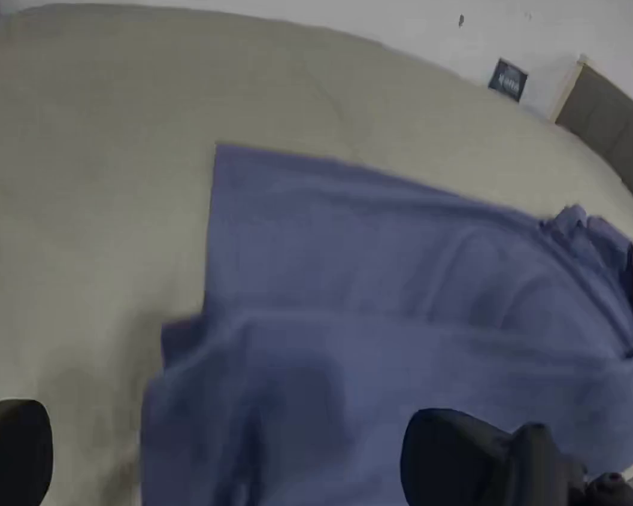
> Estimate, in the real 3D scene, the distance from the spot at pixel x=295, y=207 to the spot at pixel x=393, y=301. (Unit: meters) Return JSON.
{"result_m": 0.104}
> distance from camera to the spot at pixel x=253, y=79 in meters? Return JSON.
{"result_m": 0.429}
> distance from camera to the spot at pixel x=18, y=79 in meters? Return JSON.
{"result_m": 0.294}
> Distance of the spot at pixel x=295, y=207 from the lens in meters? Return JSON.
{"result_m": 0.270}
